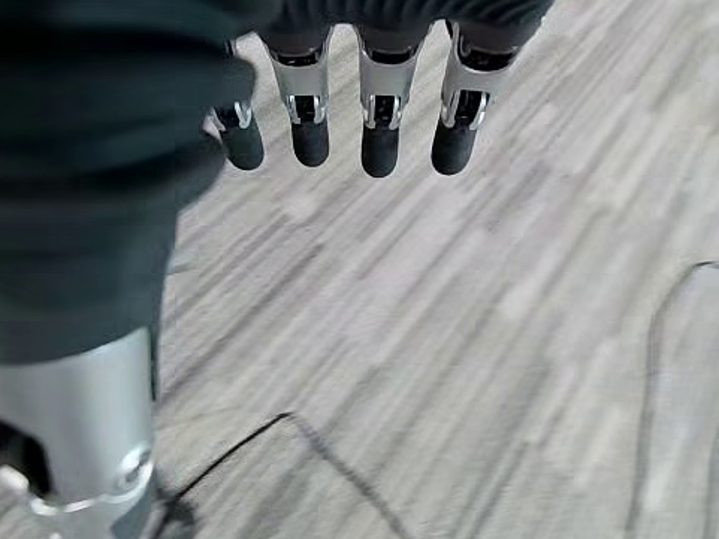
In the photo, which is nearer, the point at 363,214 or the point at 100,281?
the point at 100,281

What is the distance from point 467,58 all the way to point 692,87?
51.70 inches

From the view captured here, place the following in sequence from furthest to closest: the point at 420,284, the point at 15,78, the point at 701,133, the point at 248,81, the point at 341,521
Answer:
the point at 701,133
the point at 420,284
the point at 341,521
the point at 248,81
the point at 15,78

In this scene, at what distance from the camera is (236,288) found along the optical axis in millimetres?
698

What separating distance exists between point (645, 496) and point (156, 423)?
730 millimetres

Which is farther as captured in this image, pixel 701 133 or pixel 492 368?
pixel 701 133

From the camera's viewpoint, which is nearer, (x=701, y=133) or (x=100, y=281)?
(x=100, y=281)

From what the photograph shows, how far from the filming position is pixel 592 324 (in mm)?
834

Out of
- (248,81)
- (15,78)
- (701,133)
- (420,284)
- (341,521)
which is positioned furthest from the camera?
(701,133)

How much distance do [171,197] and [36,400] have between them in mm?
36

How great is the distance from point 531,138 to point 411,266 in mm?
404

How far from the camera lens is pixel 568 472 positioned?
2.374 ft

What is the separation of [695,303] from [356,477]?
715 millimetres

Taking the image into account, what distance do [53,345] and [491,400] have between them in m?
0.74

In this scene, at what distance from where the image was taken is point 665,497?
0.75 metres

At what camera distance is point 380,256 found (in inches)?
30.90

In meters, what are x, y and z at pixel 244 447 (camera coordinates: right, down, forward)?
(-0.154, 0.237, 0.622)

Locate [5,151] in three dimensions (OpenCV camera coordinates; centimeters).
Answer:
(-3.7, -1.2, 4.8)

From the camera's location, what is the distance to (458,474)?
0.68 meters

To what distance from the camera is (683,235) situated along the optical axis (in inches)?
37.64

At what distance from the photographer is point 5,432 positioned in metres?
0.07

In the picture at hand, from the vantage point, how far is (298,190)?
0.79 meters

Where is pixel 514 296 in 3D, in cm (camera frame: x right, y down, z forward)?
(26.6, 4.6, 82.0)
